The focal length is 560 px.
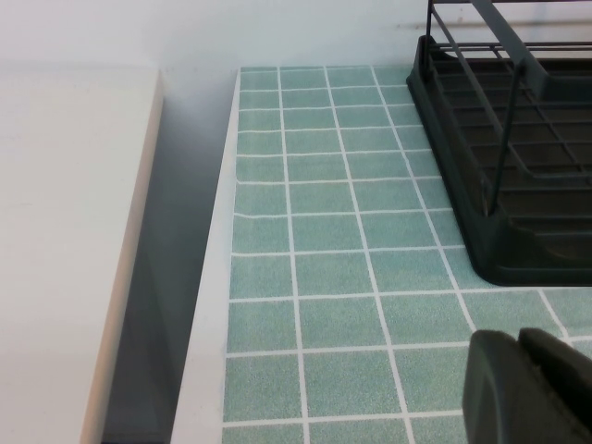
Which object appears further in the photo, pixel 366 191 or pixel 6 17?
pixel 6 17

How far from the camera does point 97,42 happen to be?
1.934 feet

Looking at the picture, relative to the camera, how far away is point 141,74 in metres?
0.600

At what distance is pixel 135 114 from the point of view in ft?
1.742

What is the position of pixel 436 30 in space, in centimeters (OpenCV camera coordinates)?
(13.8, -19.7, 56.7)

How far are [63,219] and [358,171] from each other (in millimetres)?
221

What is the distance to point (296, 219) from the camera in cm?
39.1

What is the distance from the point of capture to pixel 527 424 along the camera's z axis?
0.257 feet

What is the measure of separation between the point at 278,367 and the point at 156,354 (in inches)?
24.47

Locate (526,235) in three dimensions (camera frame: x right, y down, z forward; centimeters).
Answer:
(12.9, 0.5, 32.0)

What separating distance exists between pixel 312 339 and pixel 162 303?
54.7 cm

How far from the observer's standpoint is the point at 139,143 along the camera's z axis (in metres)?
0.491

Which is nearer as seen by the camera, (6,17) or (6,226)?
(6,226)

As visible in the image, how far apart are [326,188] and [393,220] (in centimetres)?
6.0

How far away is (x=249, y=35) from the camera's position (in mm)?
580

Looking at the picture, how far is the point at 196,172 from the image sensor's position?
679 mm

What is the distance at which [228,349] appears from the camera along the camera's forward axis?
30.2 cm

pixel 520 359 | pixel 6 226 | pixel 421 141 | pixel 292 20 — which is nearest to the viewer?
pixel 520 359

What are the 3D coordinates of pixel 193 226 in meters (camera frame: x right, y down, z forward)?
(-0.135, -0.001, 0.727)

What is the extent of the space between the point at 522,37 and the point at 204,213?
0.413m

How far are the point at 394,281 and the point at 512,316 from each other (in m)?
0.069

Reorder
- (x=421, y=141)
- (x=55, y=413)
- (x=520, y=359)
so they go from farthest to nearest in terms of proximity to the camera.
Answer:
(x=421, y=141)
(x=55, y=413)
(x=520, y=359)

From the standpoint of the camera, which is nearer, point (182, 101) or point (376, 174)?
point (376, 174)
